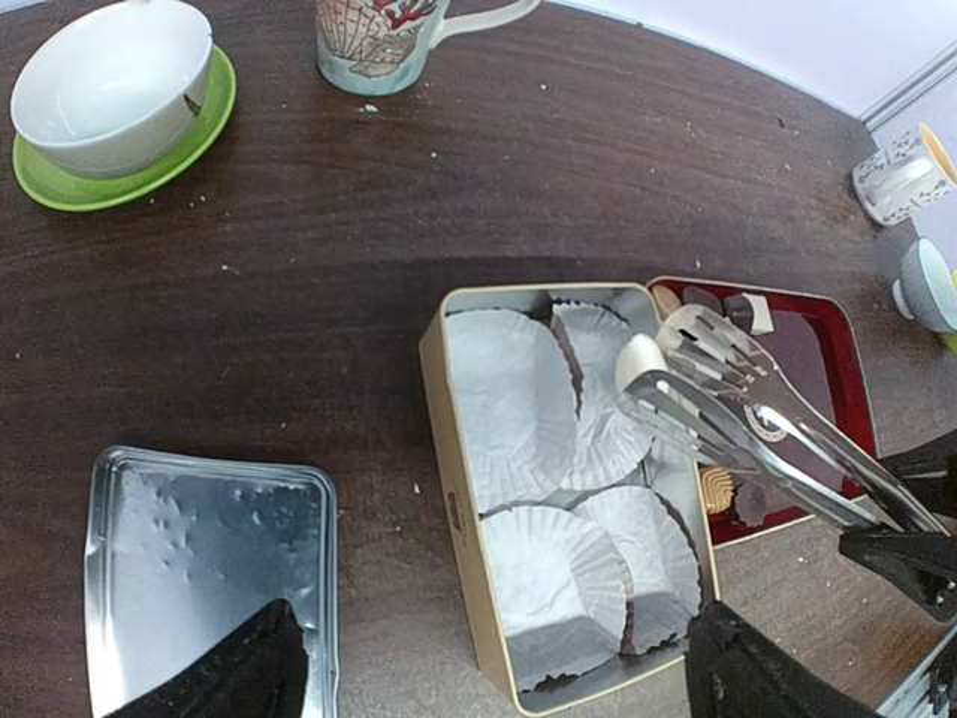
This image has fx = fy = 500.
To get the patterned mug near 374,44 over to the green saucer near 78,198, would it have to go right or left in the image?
left
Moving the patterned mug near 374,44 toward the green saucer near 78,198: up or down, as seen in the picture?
down
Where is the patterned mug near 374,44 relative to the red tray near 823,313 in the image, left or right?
left
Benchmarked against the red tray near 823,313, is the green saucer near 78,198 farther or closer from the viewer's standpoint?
closer
